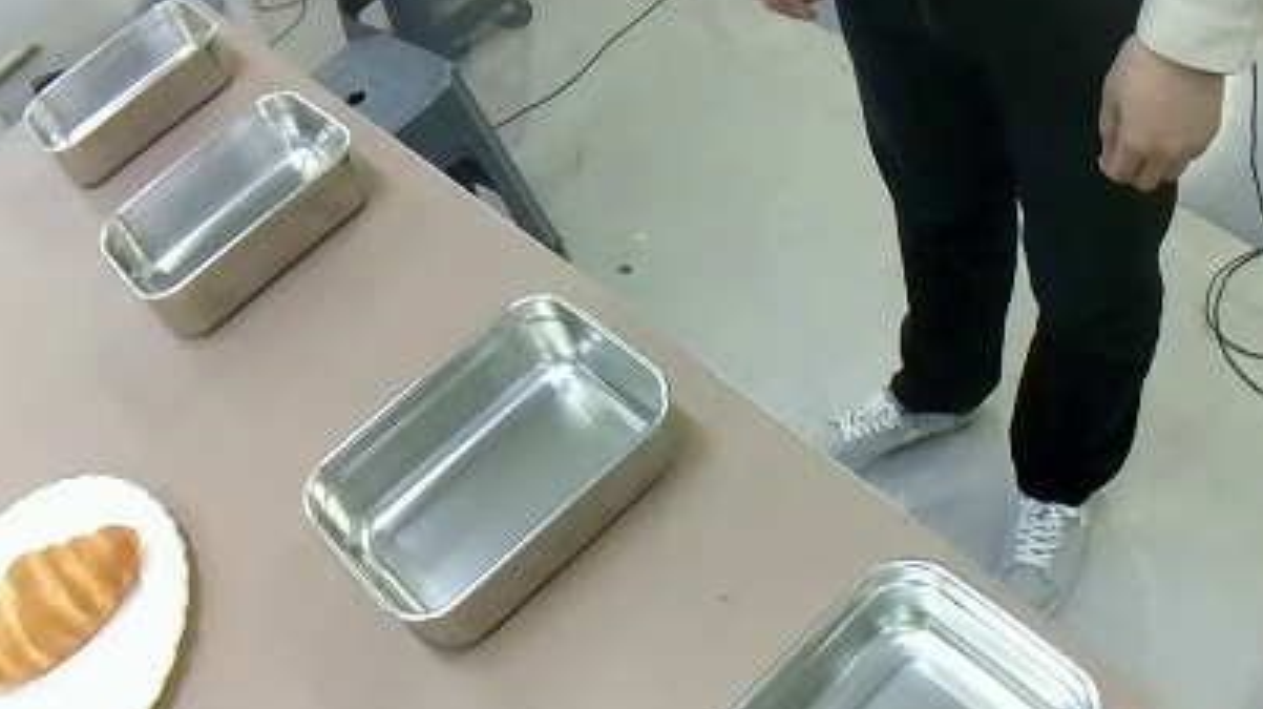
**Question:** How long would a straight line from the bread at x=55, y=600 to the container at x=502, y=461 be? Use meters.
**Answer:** roughly 0.285 meters

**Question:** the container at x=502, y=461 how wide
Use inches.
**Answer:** Maybe 7.4 inches.

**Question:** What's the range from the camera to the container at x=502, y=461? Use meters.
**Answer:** It's about 0.636 meters away.

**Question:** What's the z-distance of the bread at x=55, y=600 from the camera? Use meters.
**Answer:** Approximately 0.593 meters.

